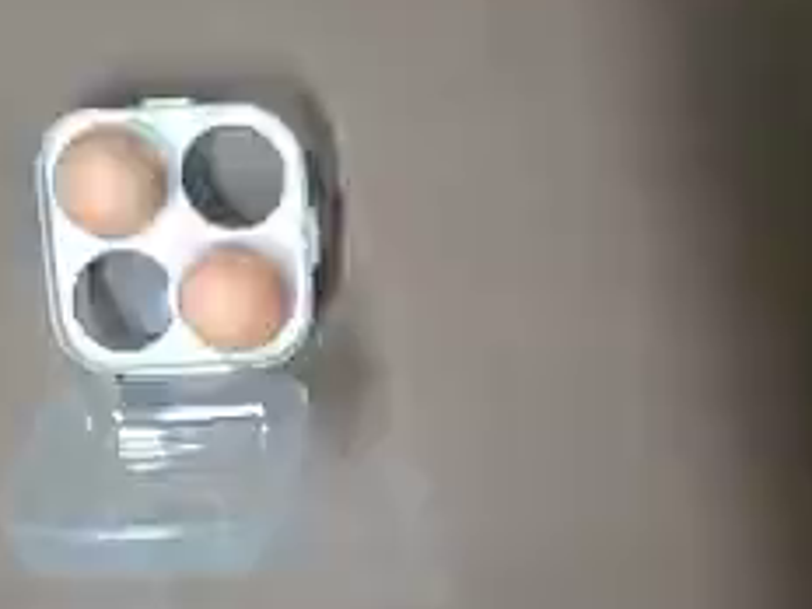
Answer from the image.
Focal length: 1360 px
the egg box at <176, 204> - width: 108 mm
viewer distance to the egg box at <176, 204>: 521 mm
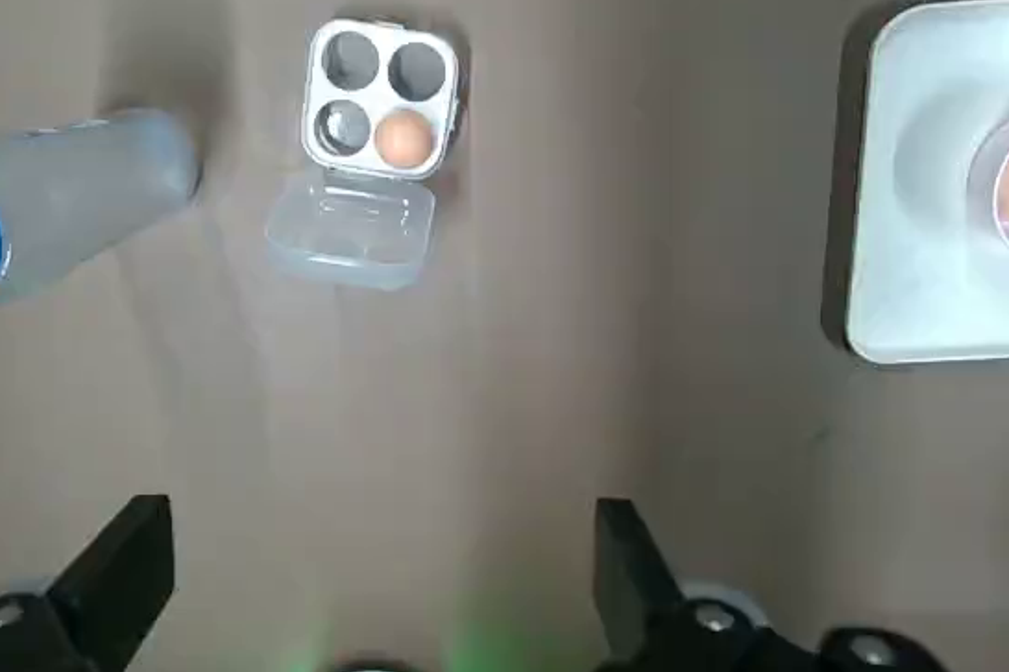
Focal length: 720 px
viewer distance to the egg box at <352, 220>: 482 mm
